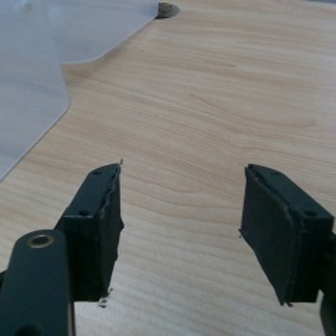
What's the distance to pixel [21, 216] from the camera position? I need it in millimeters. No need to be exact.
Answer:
Its depth is about 175 millimeters.
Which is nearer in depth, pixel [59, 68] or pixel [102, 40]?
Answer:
That would be pixel [59, 68].
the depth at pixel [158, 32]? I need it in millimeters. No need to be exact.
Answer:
It's 331 millimeters away.
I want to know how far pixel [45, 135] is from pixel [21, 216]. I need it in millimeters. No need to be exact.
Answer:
Somewhere around 71 millimeters.
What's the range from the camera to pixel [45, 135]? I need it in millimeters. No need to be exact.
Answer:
Estimated at 222 millimeters.
